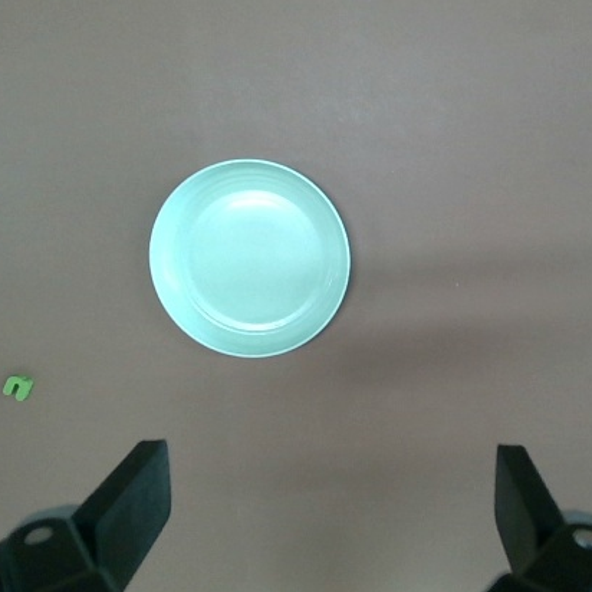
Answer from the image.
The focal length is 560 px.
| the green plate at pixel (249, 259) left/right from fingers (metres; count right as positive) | -0.113 |
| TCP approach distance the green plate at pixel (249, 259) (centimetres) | 40.9 |
